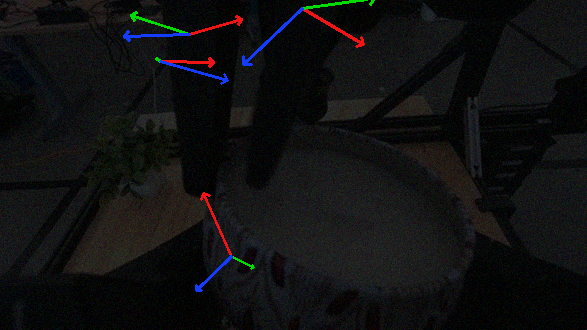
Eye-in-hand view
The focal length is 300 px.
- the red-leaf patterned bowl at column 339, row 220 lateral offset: Right: 3 millimeters.
